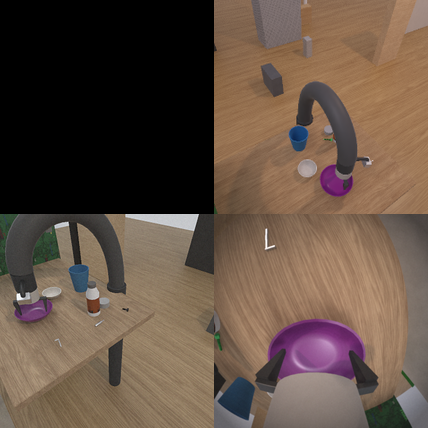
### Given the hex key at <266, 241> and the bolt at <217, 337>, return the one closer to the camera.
The hex key

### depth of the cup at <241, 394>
Approximately 136mm

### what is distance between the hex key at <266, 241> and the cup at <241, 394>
Approximately 304mm

